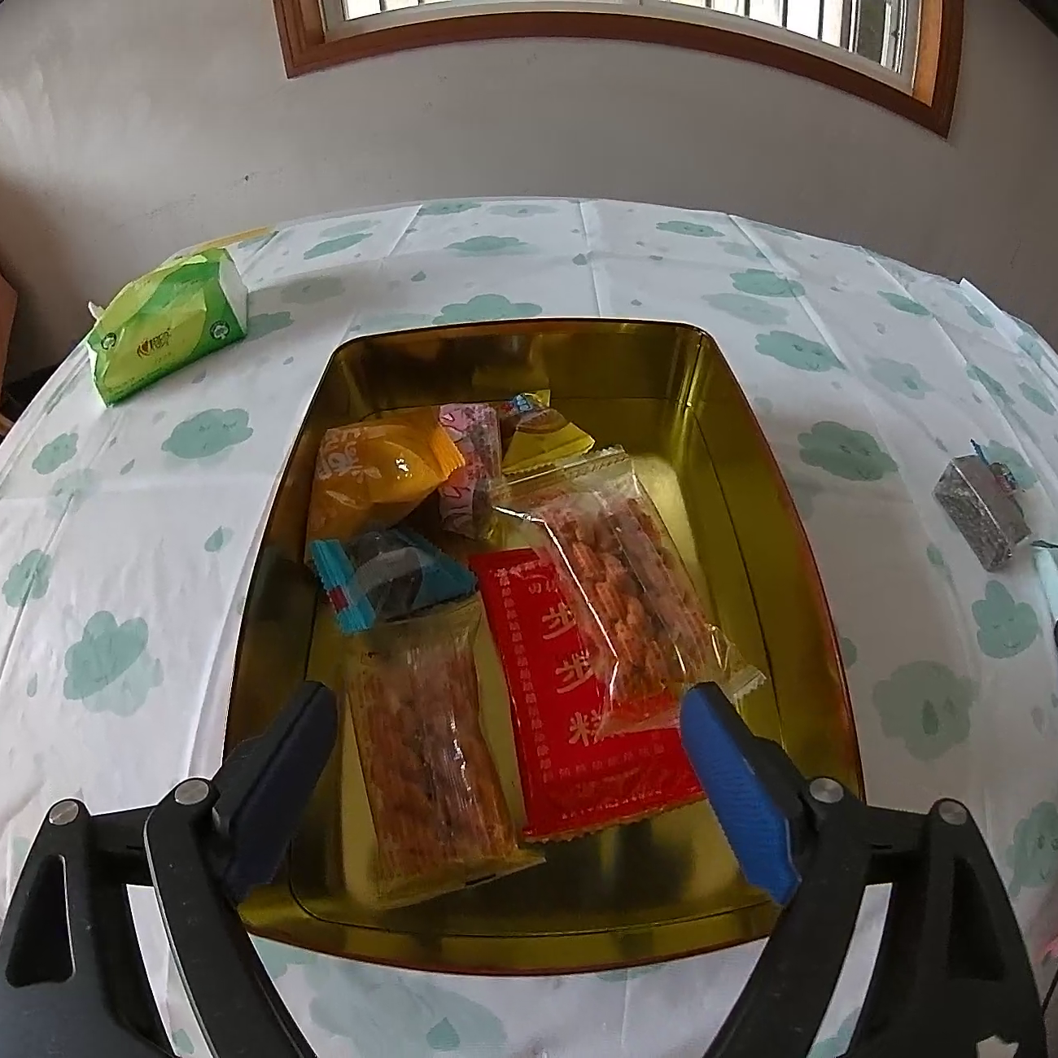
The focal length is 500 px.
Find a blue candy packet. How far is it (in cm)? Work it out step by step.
Position in the image: (382, 574)
Edges: (379, 530), (409, 613)
Apparent size = sqrt((409 - 379)^2 + (613 - 530)^2) = 88 px
Physical size ≈ 3.1 cm
Depth = focal length * physical size / apparent size = 500 * 3.1 / 88 = 17.6 cm
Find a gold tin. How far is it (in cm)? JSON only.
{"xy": [649, 890], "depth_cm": 13.1}
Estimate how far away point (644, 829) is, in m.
0.143
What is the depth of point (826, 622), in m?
0.126
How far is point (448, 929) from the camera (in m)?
0.128
